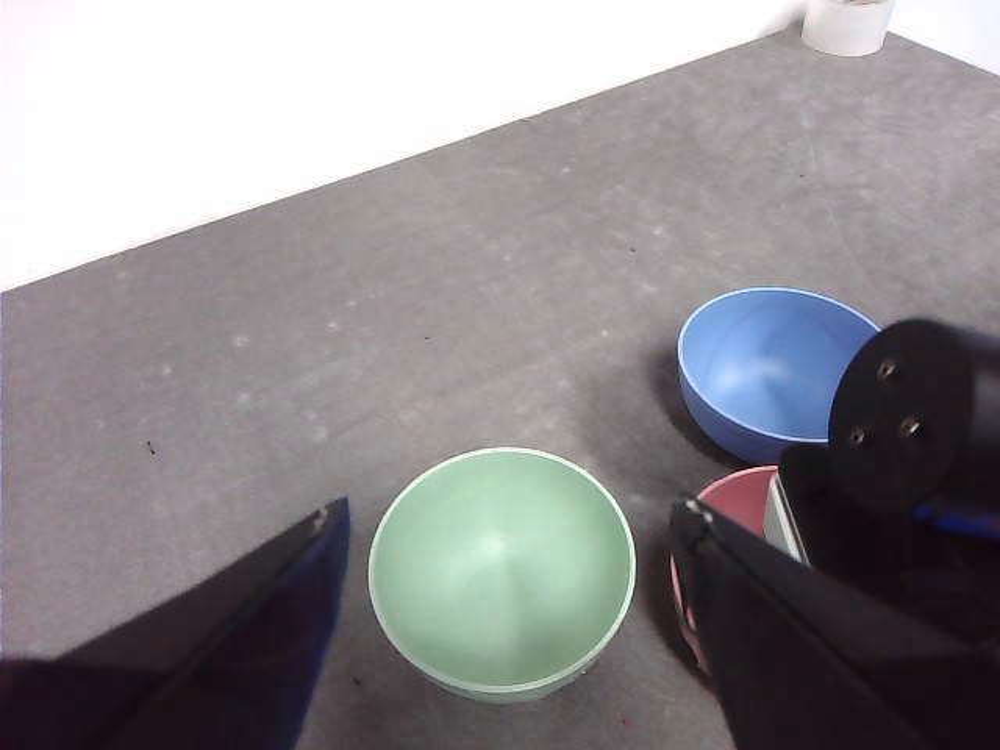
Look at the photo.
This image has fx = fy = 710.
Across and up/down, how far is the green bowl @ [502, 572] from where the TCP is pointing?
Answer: 0.2 inches left and 8.1 inches down in the gripper's frame.
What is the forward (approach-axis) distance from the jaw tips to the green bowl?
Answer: 10.5 inches ahead.
